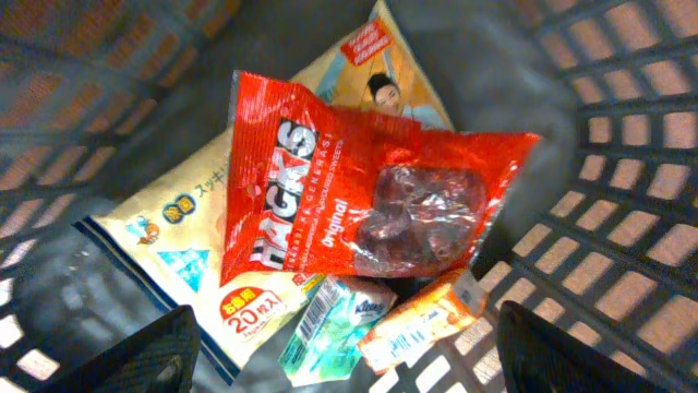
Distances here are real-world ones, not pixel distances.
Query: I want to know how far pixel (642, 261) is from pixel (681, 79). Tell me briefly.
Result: ~10.2 centimetres
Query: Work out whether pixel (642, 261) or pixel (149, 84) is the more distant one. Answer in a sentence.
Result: Pixel (149, 84) is farther.
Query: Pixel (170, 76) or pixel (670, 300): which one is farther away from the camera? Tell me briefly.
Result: Farther: pixel (170, 76)
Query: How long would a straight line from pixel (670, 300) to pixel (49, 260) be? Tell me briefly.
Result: ~34.0 centimetres
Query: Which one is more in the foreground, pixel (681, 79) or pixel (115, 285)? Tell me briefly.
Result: Going with pixel (681, 79).
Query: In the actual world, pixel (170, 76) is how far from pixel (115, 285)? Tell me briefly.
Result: About 14.8 centimetres, straight-line.
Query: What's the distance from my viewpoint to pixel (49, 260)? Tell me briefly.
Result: 22.7 centimetres, roughly.
